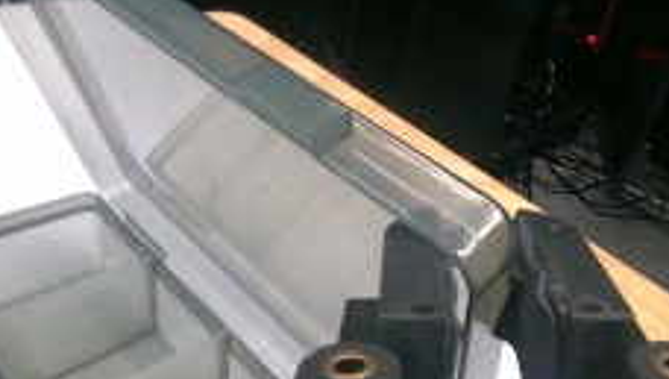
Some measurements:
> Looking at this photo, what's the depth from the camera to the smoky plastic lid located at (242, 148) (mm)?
Approximately 162 mm.
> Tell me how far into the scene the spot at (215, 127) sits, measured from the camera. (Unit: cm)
Around 16.7 cm.
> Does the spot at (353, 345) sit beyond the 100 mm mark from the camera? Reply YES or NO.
NO.
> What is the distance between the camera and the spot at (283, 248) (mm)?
177 mm or so.
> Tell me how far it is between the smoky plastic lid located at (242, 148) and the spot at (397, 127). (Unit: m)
They're about 0.348 m apart.
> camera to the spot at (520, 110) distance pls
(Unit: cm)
Depth: 167.3 cm.
